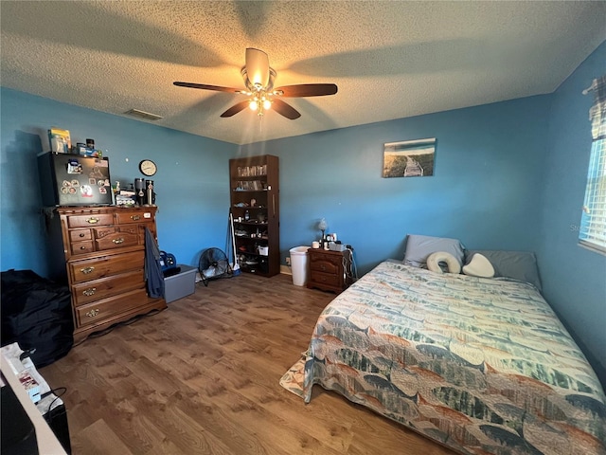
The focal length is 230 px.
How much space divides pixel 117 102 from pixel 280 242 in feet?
9.40

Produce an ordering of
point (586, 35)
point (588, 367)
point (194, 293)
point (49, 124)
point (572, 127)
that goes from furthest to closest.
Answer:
point (194, 293) → point (49, 124) → point (572, 127) → point (586, 35) → point (588, 367)

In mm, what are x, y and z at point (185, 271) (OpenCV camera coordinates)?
(-1648, 616, 3154)

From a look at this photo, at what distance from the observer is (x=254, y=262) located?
13.9ft

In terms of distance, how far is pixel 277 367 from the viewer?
6.09ft

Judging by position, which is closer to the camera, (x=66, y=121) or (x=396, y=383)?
(x=396, y=383)

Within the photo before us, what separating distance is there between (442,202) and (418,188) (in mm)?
336

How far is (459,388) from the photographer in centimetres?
119

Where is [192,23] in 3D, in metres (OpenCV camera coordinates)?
(-0.66, -1.21, 1.34)

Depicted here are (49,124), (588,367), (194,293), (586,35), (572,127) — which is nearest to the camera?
(588,367)

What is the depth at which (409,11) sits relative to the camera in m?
1.26

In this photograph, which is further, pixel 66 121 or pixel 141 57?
pixel 66 121

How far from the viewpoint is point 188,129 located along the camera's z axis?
3.39 m

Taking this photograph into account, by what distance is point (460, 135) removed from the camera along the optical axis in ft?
8.66

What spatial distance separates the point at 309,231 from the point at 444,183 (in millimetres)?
2063

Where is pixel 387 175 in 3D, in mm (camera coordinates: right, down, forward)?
(1161, -707, 3090)

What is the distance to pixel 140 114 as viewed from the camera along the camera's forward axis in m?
2.73

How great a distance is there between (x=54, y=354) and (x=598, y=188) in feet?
14.1

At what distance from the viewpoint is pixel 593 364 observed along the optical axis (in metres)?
1.39

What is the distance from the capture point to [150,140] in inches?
123

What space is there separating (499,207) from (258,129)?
3302 mm

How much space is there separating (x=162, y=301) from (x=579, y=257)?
156 inches
